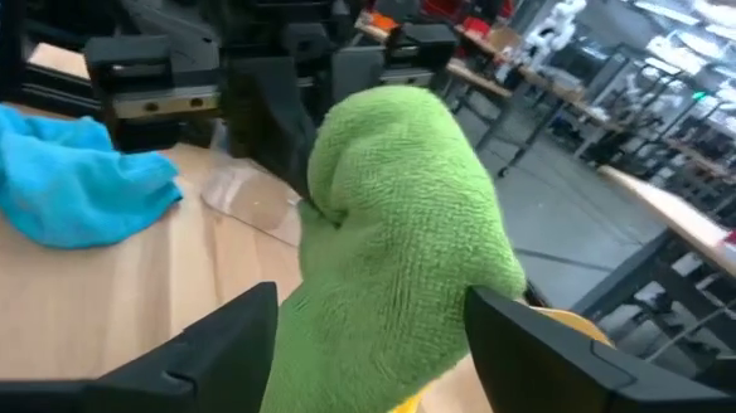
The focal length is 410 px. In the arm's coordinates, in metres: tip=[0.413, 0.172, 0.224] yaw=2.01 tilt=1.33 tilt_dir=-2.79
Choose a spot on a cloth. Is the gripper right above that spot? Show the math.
Cloth: at (402, 249)
Spot straight below the gripper: (357, 324)
Gap right in the picture ≈ 0.006 m
Gap up in the picture ≈ 0.012 m
Picture right, in the arm's axes = (cos(yaw), sin(yaw)) = (cos(2.01), sin(2.01)) = (-0.425, 0.905)
Picture up, in the arm's axes = (-sin(yaw), cos(yaw)) = (-0.905, -0.425)
Move = gap right × picture right + gap up × picture up = 0.006 × (-0.425, 0.905) + 0.012 × (-0.905, -0.425) = (-0.013, 0.000) m
Target = tip + move = (0.413, 0.172) + (-0.013, 0.000) = (0.400, 0.172) m
Length of the move = √((-0.013)² + 0.000²) = 0.013 m
Lined up (within 0.02 m)? 0.013 < 0.02, so yes
